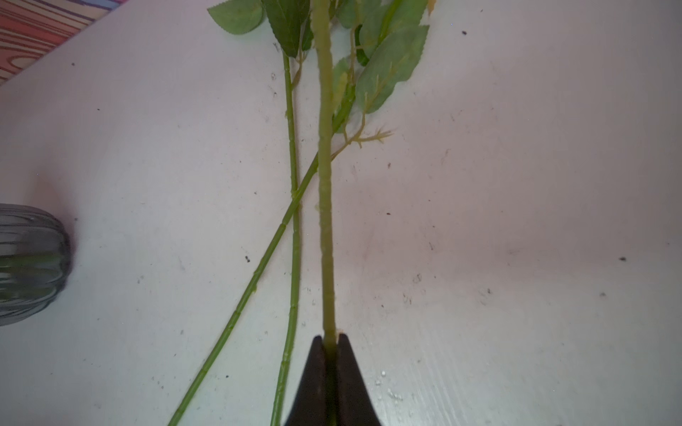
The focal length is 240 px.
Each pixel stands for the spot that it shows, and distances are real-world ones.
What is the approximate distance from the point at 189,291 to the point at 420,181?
0.200 meters

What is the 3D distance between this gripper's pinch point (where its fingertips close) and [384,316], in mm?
76

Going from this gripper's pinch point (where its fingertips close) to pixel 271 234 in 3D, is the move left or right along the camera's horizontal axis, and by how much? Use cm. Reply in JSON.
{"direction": "left", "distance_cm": 4.3}

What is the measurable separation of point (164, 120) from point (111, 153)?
70mm

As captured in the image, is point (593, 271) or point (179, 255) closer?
point (593, 271)

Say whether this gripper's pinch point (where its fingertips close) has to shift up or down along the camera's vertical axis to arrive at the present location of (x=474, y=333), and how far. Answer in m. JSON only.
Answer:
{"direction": "down", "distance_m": 0.018}

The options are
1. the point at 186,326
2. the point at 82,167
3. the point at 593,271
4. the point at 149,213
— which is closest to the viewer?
the point at 593,271

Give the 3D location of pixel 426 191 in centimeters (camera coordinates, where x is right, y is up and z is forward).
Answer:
(6.8, 1.3, 16.2)

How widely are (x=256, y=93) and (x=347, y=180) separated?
0.113m

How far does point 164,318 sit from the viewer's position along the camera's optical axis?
0.201m

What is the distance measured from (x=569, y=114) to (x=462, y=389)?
170mm

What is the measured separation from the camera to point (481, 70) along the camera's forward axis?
164 millimetres

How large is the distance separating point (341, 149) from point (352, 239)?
0.064 metres

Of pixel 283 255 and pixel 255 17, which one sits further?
pixel 255 17

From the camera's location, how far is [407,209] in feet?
0.537

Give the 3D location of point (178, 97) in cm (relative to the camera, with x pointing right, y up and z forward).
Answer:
(-14.5, 10.6, 23.3)

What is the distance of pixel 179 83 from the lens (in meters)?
0.235

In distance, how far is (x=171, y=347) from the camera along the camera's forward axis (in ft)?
0.641

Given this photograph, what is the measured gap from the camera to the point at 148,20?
0.262 m

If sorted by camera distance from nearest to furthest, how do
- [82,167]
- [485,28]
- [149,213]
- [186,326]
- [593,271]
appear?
[593,271] → [485,28] → [186,326] → [149,213] → [82,167]

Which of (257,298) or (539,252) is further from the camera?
(257,298)

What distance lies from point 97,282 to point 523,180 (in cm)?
35.7

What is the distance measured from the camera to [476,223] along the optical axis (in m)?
0.151

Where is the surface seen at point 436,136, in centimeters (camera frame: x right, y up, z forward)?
(7.6, 5.0, 16.6)

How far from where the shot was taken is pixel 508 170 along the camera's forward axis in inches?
5.95

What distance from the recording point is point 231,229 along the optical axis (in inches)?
7.75

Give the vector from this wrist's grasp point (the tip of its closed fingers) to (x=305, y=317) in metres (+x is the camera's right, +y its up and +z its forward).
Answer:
(-0.015, -0.020, 0.076)
